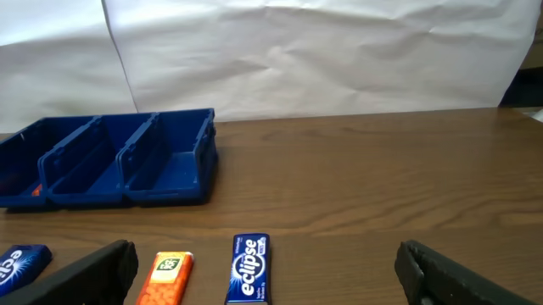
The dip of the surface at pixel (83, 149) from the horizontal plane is 88 degrees.
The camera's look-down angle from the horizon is 30 degrees.
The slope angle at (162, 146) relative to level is 86 degrees.
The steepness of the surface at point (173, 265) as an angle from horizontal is 2 degrees.
